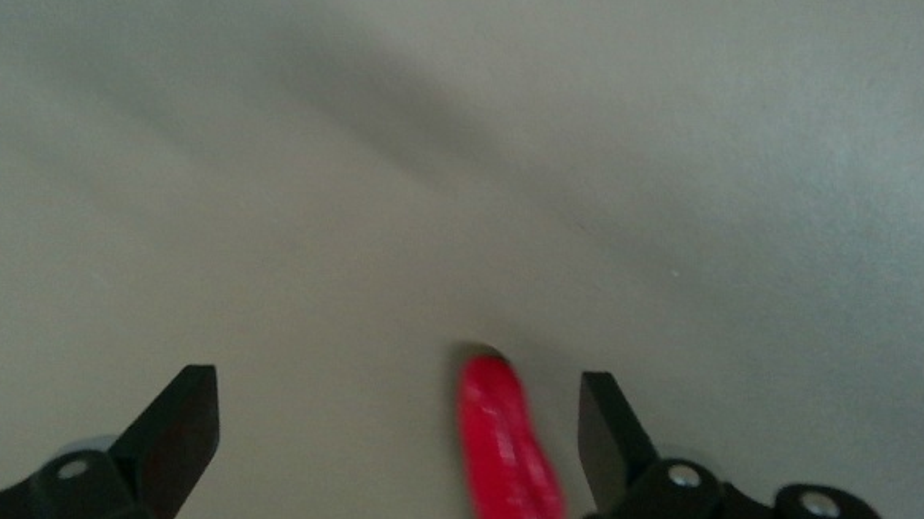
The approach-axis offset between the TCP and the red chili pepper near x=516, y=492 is 0.10m.
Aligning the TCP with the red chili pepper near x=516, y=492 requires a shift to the right.
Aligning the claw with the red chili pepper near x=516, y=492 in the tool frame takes 0.04m to the right and 0.09m down.
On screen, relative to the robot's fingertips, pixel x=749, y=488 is lower.
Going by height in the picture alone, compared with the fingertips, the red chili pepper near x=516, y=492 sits lower.
